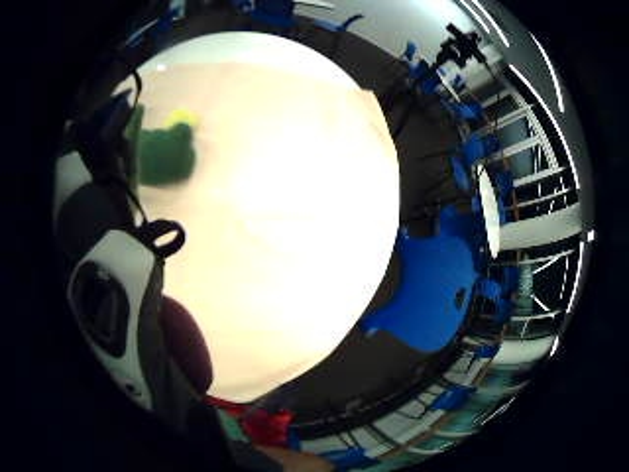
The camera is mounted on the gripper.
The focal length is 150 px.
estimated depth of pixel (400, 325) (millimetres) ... 453
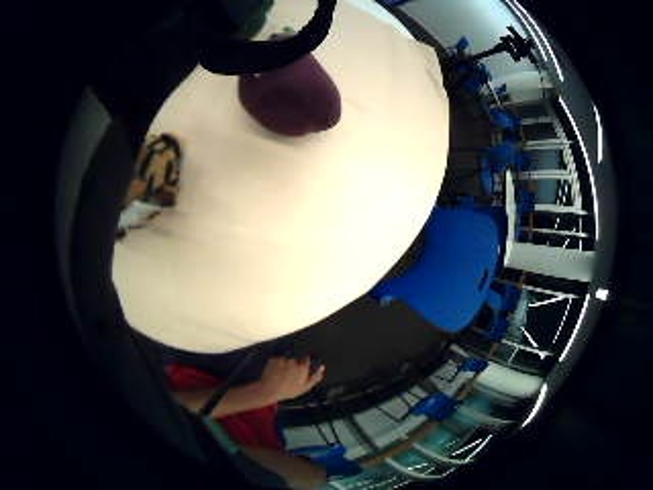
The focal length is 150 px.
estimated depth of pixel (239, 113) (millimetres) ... 133
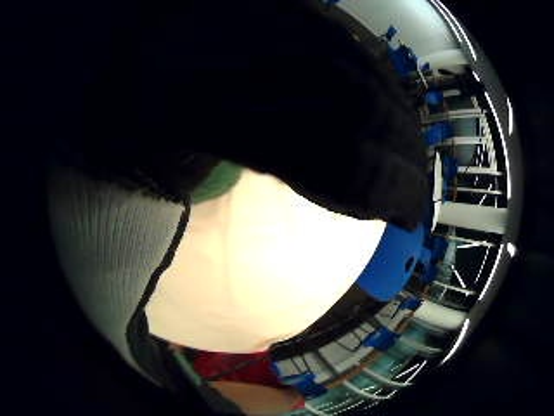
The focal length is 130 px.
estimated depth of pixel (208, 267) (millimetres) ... 166
